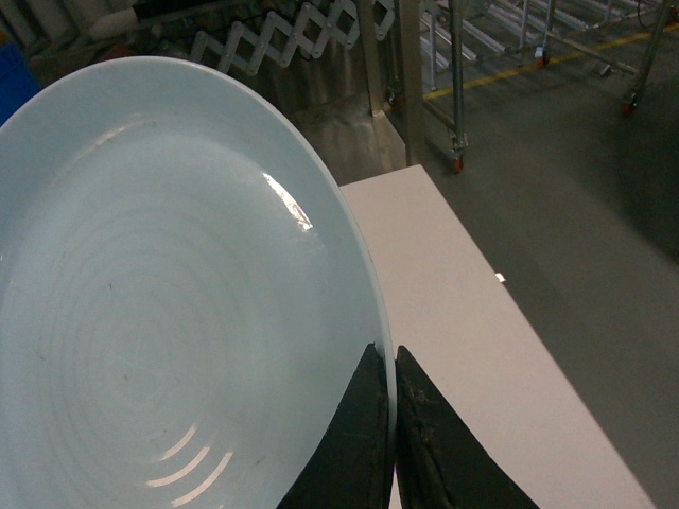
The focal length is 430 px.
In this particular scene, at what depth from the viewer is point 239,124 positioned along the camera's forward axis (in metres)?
0.115

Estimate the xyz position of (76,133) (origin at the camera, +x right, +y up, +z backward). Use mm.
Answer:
(-89, 44, -139)

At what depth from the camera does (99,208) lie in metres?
0.143

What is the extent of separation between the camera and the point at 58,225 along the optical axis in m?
0.147

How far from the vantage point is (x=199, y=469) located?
12.4 centimetres

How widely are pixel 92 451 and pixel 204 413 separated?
1.74 inches

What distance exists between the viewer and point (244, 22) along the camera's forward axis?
1.289 m

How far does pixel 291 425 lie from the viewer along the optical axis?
108mm

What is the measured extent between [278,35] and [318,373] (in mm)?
1457

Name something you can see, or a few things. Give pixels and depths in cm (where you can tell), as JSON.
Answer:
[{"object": "blue tray", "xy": [159, 308], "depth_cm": 13.3}, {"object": "floor", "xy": [553, 192]}]

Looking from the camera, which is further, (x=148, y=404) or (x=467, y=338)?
(x=467, y=338)

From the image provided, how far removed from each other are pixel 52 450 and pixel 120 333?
1.79 inches

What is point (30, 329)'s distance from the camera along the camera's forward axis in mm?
147

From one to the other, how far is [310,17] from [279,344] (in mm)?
1443

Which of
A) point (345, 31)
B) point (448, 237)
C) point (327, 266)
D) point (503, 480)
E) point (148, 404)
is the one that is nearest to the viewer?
point (503, 480)

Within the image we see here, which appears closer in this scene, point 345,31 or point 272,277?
point 272,277

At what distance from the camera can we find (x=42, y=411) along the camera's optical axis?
0.465ft

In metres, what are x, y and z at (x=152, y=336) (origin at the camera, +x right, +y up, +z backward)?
(-0.061, -0.023, -0.133)
